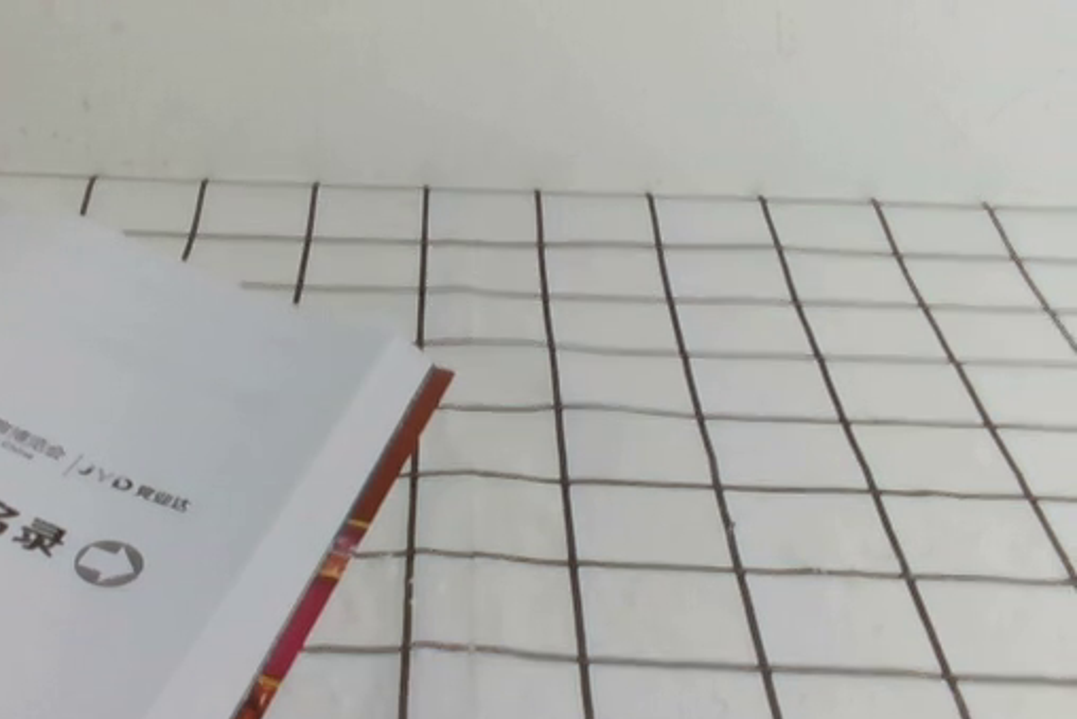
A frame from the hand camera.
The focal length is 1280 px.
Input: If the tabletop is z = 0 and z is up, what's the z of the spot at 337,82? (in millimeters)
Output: 43 mm
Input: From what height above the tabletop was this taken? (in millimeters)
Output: 247 mm
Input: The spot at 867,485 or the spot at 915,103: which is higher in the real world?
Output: The spot at 915,103
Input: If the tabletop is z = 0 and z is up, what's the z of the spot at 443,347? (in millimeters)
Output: 0 mm
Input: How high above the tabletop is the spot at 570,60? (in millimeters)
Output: 56 mm
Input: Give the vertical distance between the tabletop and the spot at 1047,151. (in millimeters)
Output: 26 mm
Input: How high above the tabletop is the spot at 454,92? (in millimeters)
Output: 41 mm
